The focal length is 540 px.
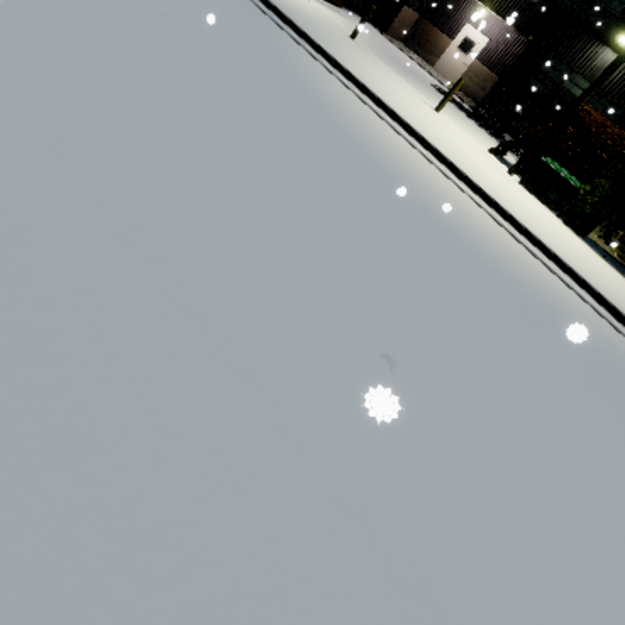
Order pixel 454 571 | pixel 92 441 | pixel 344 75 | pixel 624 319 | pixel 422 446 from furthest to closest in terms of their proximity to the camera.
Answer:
pixel 344 75
pixel 624 319
pixel 422 446
pixel 454 571
pixel 92 441

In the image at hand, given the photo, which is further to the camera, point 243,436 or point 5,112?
point 5,112

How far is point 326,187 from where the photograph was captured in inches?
318

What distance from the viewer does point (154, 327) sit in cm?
393

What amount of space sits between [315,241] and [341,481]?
10.9ft

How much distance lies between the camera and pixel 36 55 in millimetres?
5704

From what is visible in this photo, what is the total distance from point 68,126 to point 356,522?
4.44 meters

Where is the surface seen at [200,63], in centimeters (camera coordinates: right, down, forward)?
(-186, -410, 870)

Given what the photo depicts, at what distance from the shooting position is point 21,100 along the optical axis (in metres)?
4.91

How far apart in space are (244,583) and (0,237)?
2.78 meters

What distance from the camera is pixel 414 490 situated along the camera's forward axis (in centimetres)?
445

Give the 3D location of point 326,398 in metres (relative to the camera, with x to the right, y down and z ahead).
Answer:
(0.09, 0.72, 4.57)

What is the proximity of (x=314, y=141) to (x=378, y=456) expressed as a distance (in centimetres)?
633

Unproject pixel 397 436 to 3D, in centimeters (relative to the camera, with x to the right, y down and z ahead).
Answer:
(71, 106, 479)

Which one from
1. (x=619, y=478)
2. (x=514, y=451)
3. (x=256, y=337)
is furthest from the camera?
(x=619, y=478)

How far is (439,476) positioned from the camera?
15.6 ft

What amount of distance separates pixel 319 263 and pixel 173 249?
1.97 meters

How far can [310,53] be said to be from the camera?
14.2 m

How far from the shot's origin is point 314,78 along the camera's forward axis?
12589mm

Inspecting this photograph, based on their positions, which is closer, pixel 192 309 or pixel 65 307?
pixel 65 307

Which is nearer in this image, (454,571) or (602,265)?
(454,571)

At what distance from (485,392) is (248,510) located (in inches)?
153

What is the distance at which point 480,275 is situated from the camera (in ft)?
30.8
